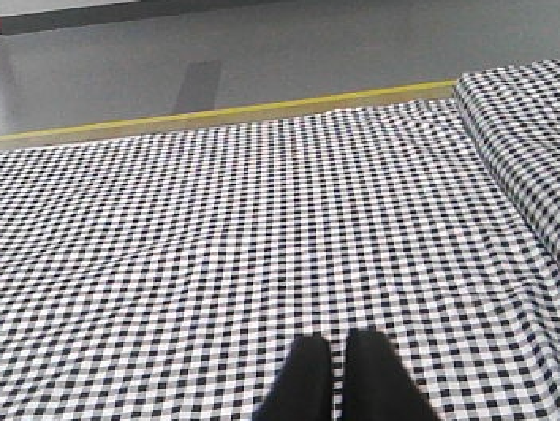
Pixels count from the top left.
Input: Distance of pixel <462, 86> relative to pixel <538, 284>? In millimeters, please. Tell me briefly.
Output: Approximately 627 mm.
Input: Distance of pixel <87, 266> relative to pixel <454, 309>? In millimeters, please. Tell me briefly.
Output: Approximately 521 mm.
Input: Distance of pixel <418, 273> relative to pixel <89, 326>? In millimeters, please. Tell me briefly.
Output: Approximately 401 mm.
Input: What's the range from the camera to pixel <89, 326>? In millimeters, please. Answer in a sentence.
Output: It's roughly 968 mm from the lens.
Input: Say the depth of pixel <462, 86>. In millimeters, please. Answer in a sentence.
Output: It's 1442 mm away.
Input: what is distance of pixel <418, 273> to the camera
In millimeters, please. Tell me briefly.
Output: 930 mm.
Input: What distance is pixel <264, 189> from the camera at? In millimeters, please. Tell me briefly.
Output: Depth: 1268 mm.
